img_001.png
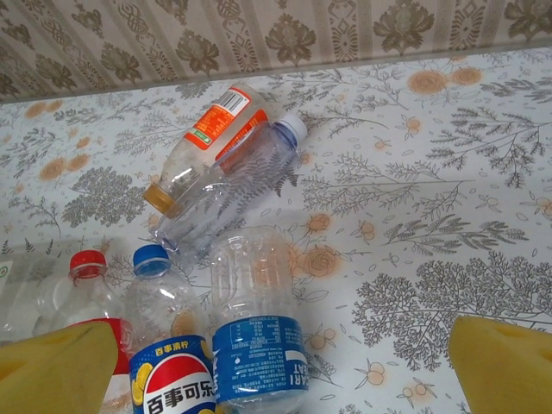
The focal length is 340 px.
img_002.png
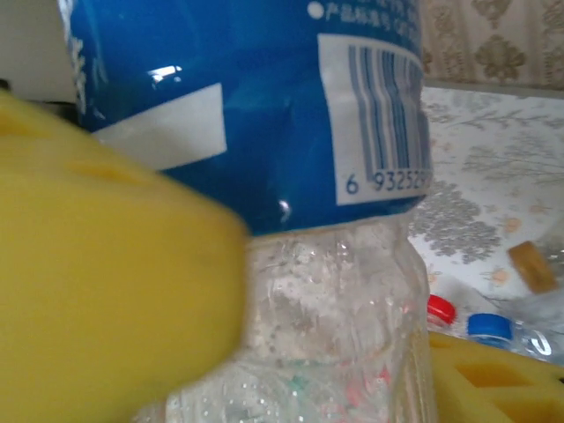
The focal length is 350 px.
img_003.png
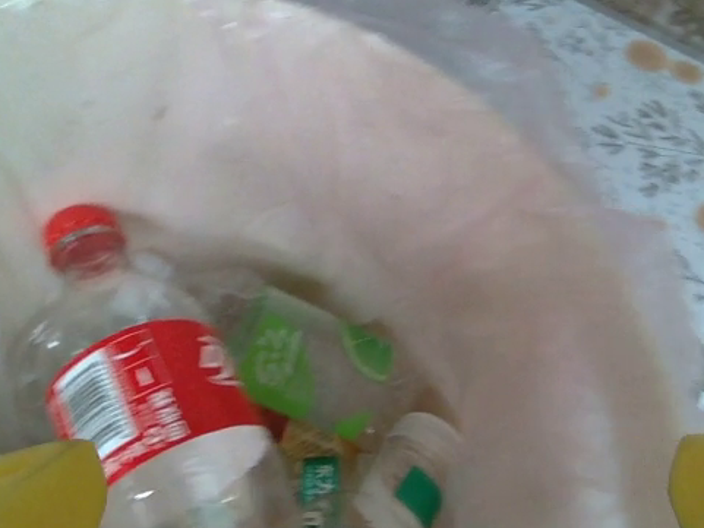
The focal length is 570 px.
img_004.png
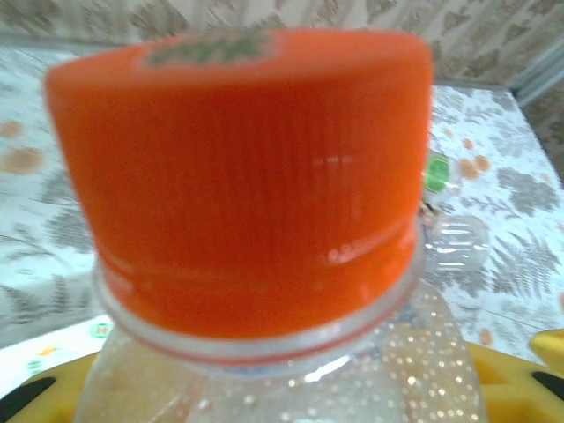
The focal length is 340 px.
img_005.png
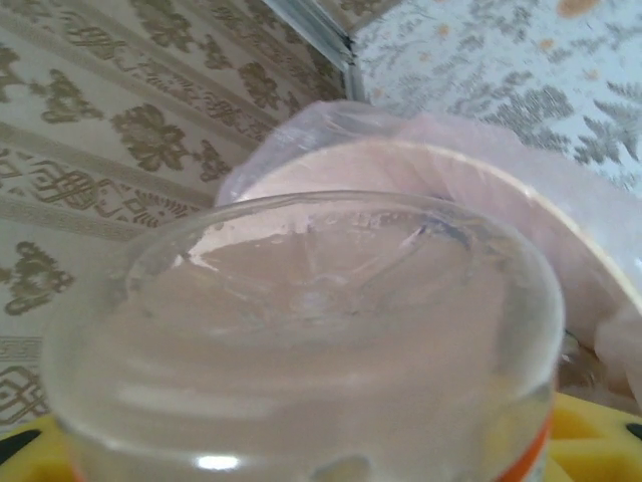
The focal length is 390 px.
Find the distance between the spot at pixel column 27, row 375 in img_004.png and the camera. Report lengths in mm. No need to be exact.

223 mm

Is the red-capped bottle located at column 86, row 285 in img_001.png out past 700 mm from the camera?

no

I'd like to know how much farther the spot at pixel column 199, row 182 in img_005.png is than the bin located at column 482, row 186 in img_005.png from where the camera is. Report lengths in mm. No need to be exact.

229 mm

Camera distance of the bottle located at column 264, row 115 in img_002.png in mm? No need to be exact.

59 mm

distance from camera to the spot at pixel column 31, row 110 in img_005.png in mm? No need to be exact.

277 mm

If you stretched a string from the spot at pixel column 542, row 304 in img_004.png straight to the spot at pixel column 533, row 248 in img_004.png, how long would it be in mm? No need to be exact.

84 mm

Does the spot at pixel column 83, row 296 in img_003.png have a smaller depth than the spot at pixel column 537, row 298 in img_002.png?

yes

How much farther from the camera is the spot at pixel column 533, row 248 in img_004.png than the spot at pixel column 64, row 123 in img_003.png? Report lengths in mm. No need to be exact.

301 mm

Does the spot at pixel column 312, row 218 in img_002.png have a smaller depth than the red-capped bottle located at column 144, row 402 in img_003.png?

yes

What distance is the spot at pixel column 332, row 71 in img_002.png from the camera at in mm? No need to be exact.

63 mm

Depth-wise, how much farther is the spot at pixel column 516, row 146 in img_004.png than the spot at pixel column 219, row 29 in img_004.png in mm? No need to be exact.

151 mm

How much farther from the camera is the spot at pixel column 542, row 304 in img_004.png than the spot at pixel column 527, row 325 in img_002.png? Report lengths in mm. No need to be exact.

190 mm

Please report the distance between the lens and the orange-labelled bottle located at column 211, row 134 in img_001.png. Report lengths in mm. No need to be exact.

336 mm

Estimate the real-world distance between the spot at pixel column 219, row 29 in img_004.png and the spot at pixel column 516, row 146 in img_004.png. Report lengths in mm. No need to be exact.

533 mm

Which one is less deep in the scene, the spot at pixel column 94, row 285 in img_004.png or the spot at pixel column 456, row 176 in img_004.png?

the spot at pixel column 94, row 285 in img_004.png

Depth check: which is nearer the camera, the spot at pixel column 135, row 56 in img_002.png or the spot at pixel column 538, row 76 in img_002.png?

the spot at pixel column 135, row 56 in img_002.png

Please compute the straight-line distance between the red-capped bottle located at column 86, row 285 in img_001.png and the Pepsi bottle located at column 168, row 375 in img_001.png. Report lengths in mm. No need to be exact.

140 mm

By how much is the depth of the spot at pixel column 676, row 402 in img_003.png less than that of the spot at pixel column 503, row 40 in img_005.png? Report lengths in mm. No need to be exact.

349 mm

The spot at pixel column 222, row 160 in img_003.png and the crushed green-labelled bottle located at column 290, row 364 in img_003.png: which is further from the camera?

the crushed green-labelled bottle located at column 290, row 364 in img_003.png

